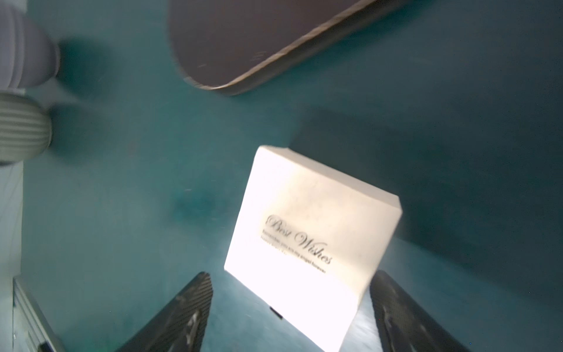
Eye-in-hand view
Check whether the distance from the camera to the spot at pixel (178, 315) exceeds 47 mm.

yes

Check whether the distance from the camera to the spot at pixel (156, 184) exceeds 100 mm.

yes

Check whether the distance from the camera to the spot at pixel (136, 127) exceeds 100 mm.

yes

Check whether the distance from the camera to the spot at pixel (467, 21) exceeds 180 mm.

no

Check whether the distance from the camera to the spot at pixel (203, 109) exceeds 120 mm.

yes

Check whether the distance from the camera to the spot at pixel (142, 125) exceeds 500 mm.

no

Along the viewing direction, how far away is the spot at pixel (221, 131)?

about 178 mm

Determine the distance from the spot at pixel (221, 131) to the spot at pixel (142, 125).

about 125 mm

